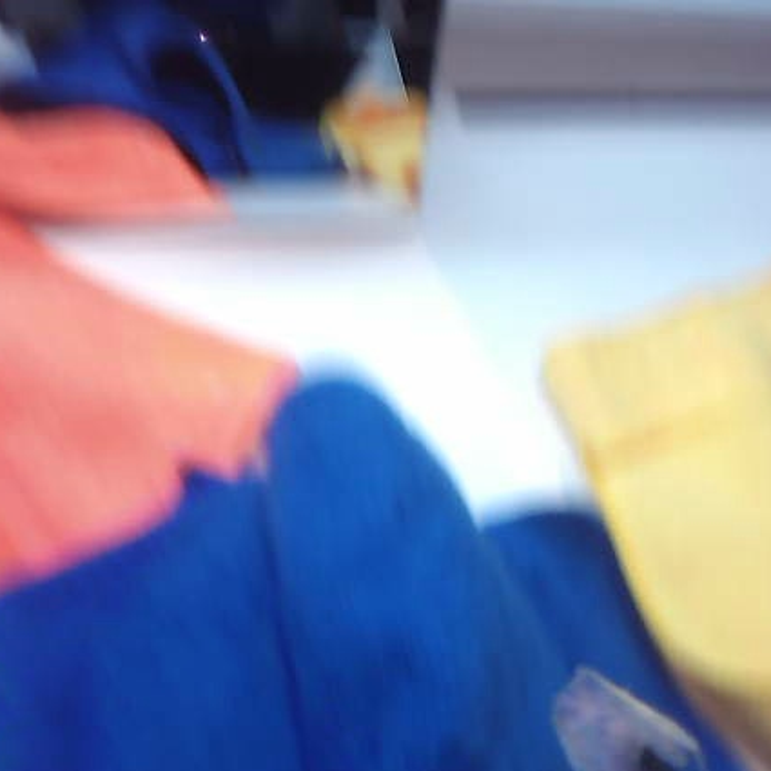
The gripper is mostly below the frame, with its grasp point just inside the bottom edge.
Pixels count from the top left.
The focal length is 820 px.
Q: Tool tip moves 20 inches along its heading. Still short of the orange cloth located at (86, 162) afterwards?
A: no
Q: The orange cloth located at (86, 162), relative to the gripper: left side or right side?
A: left
